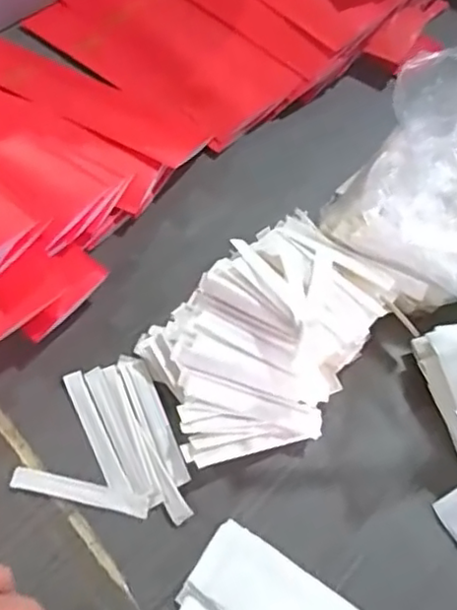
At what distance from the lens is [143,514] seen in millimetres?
433

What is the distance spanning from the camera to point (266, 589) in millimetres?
411

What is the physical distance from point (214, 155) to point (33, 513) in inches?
12.73

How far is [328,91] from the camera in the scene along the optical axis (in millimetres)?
625

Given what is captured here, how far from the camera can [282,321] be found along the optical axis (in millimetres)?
446

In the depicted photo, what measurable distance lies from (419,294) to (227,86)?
0.277 meters

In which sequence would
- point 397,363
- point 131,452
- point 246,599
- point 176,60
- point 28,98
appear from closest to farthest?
point 246,599 → point 131,452 → point 397,363 → point 28,98 → point 176,60

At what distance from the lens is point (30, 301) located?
447 millimetres

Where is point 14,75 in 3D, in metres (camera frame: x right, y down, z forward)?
(-0.205, -0.219, 0.570)

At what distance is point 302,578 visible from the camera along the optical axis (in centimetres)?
42.1

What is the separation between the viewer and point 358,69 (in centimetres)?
64.3

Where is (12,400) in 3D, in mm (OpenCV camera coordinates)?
(-154, 65, 459)

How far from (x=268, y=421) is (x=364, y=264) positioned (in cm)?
13.1

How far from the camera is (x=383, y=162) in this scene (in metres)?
0.499

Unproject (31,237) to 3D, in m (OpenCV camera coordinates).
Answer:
(-0.143, -0.050, 0.449)

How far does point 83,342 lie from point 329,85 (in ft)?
1.165

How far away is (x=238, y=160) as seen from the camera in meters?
0.579

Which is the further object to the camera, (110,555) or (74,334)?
(74,334)

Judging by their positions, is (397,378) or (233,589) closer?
(233,589)

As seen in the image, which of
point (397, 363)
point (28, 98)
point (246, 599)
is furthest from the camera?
point (28, 98)

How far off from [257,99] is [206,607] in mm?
409

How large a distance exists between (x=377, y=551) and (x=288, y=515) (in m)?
0.058

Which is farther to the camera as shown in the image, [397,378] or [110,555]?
[397,378]
